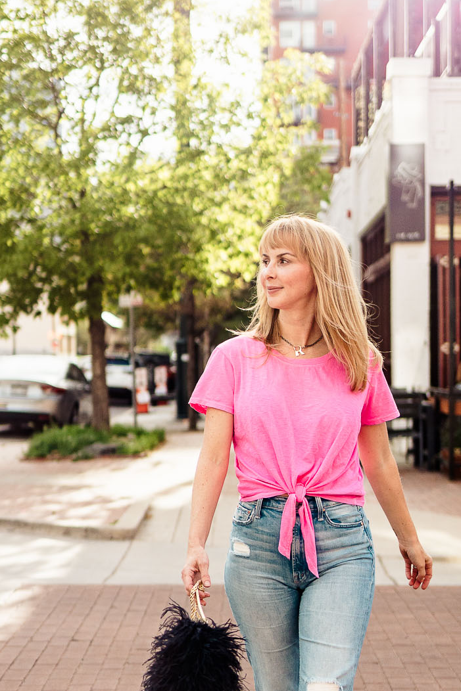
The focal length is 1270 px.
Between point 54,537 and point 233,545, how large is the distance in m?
8.10

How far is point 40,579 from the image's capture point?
30.2 ft

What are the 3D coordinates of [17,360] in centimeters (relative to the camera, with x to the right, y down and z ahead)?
(-453, 32, 2706)

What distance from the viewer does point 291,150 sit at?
2221cm

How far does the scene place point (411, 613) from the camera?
7.93 meters

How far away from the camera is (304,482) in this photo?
3434mm

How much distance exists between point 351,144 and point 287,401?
82.0ft

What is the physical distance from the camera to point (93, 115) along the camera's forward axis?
1917 cm

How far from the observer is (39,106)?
19.1 meters

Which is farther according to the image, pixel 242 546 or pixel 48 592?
pixel 48 592

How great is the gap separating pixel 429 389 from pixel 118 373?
64.6ft

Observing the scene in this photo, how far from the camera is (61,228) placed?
59.1 ft

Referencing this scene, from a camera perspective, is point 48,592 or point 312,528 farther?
point 48,592

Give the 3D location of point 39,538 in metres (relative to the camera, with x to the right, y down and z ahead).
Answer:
(-1.71, 1.73, 11.27)

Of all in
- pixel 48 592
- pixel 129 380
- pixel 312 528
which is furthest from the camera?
pixel 129 380

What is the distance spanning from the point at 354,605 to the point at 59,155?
1572 cm

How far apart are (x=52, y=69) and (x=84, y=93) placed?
0.65m

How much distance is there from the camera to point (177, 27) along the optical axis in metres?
19.5

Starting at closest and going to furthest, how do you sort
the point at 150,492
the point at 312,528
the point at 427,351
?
the point at 312,528 → the point at 150,492 → the point at 427,351

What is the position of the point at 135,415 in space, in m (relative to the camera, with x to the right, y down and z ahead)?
(-1.70, 1.25, 22.78)

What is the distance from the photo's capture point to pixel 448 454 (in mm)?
14954

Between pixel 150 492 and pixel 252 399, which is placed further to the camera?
pixel 150 492

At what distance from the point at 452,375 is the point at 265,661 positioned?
11.7m
